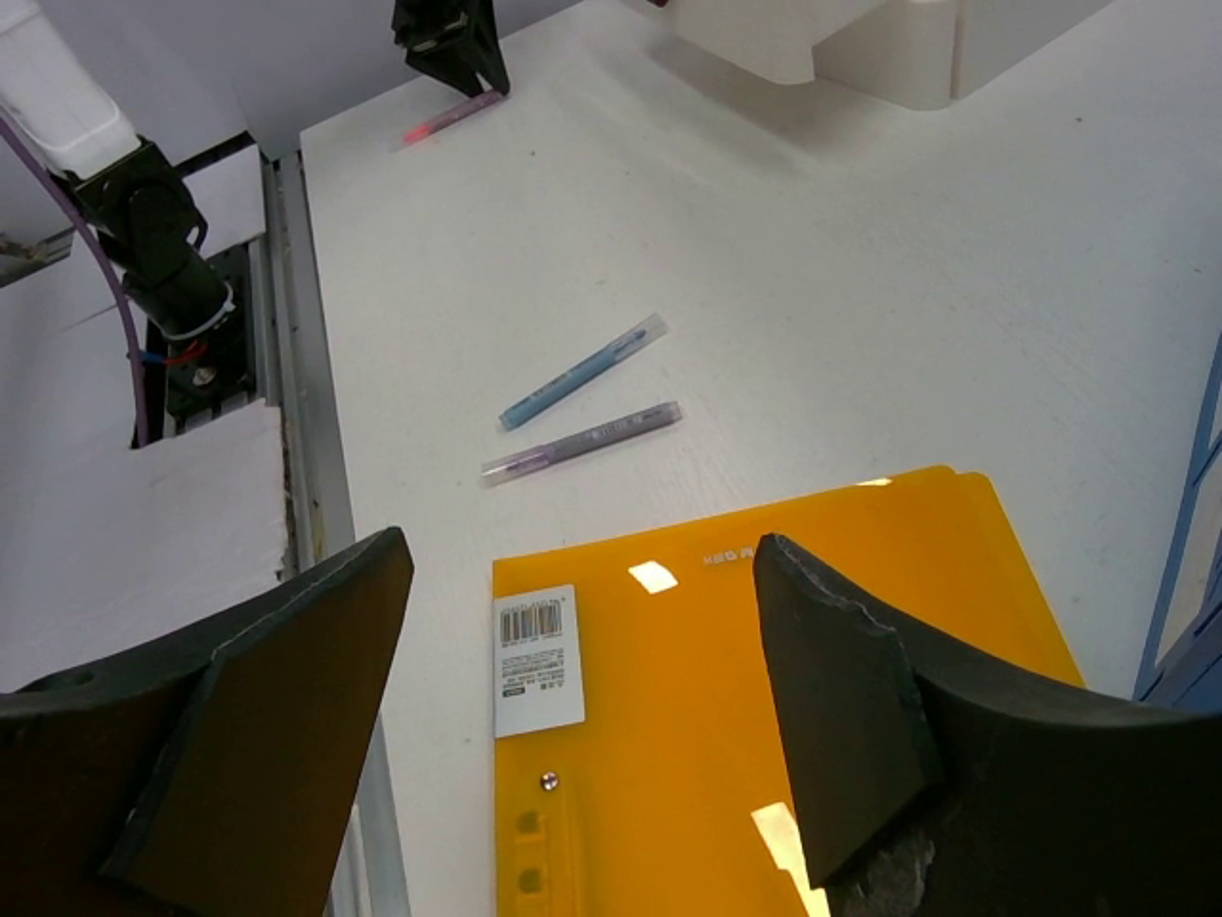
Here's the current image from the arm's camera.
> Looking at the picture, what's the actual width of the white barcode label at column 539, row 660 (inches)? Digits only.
1.6
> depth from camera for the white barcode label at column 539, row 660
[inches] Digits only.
13.8
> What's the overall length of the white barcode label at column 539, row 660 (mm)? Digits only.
68
